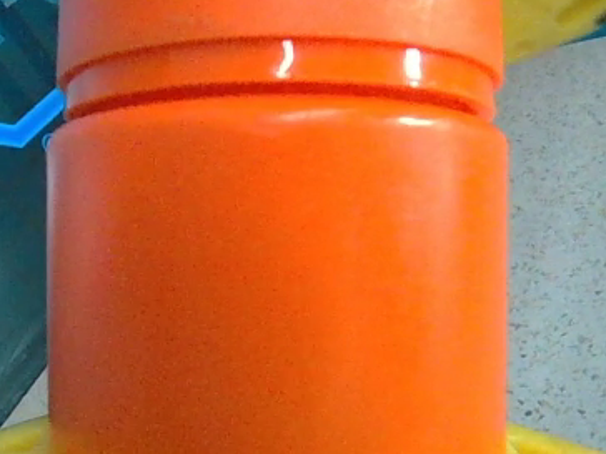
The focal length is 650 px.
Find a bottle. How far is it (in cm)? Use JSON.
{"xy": [277, 235], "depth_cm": 5.2}
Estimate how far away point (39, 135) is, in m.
0.536
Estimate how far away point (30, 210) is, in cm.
52.4
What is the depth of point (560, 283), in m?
0.342
